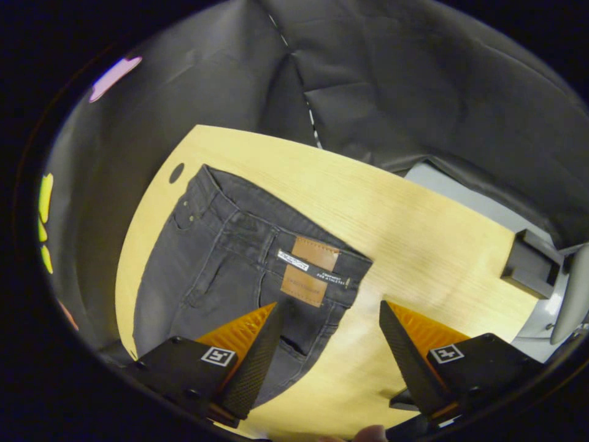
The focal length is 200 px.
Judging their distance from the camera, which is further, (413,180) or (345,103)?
(413,180)

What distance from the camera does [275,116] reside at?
2.243 ft

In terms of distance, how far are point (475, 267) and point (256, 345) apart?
178mm

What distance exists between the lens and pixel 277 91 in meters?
0.59

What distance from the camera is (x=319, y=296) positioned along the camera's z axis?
0.477ft

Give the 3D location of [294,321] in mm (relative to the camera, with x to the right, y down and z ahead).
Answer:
(-4, 97, 148)

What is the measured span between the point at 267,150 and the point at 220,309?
23.7cm

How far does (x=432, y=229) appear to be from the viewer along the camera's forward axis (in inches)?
5.52

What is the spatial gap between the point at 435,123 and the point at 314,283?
0.93 m

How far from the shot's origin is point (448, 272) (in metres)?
0.12

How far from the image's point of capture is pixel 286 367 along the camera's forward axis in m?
0.13

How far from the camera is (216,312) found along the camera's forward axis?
0.603 ft

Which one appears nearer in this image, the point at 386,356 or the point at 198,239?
the point at 386,356

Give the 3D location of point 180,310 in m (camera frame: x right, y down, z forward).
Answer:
(-0.160, 0.132, 0.208)

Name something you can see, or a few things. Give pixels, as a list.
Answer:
- black box [529, 265]

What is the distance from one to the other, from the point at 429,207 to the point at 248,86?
0.69m

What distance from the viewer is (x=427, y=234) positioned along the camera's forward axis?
140 mm

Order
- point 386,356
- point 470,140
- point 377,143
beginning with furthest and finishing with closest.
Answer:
point 377,143
point 470,140
point 386,356
